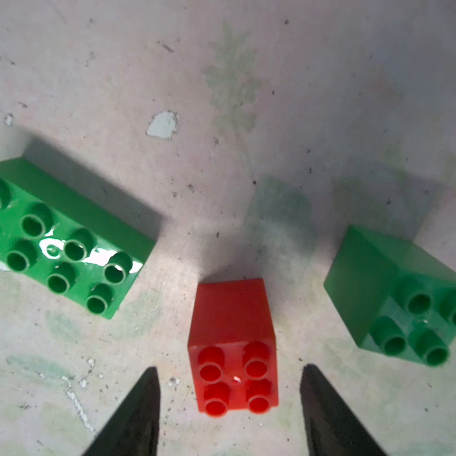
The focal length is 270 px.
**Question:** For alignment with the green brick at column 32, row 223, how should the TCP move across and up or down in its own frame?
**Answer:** Shift 2.9 inches left and 1.6 inches up.

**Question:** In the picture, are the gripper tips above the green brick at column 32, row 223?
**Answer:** No.

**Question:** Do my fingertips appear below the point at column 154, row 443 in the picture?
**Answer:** No.

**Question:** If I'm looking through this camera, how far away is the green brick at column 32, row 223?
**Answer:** Close to 4.1 inches.

